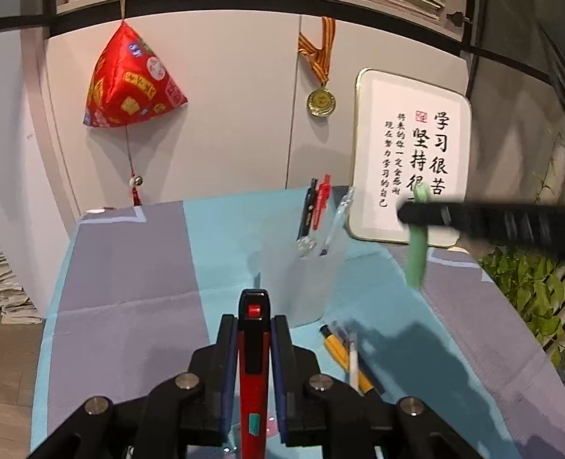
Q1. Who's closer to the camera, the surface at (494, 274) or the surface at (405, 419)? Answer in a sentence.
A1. The surface at (405, 419) is closer to the camera.

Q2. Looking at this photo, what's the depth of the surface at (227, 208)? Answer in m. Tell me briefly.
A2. About 0.437 m from the camera.

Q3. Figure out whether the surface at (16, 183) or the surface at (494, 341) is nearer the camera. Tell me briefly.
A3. The surface at (494, 341), it seems.

